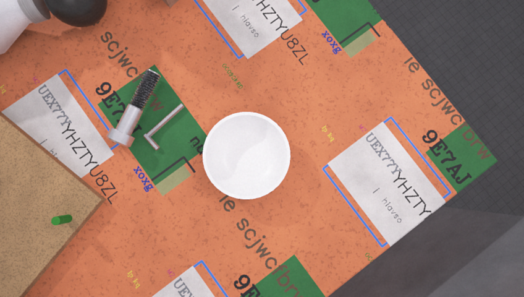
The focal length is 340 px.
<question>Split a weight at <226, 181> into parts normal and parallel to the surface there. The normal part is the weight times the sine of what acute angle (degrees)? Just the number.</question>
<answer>39</answer>
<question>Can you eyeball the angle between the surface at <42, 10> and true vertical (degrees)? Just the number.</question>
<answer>0</answer>
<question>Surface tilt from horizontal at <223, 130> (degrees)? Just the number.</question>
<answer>56</answer>
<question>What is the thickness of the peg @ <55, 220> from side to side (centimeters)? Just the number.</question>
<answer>0.8</answer>
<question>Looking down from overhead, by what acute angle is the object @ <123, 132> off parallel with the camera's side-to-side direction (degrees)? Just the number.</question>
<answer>65</answer>
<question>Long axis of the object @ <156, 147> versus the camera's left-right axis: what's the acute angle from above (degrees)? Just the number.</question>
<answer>43</answer>
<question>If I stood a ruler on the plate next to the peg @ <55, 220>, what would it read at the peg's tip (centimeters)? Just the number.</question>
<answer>2.1</answer>
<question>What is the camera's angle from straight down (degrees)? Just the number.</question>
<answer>6</answer>
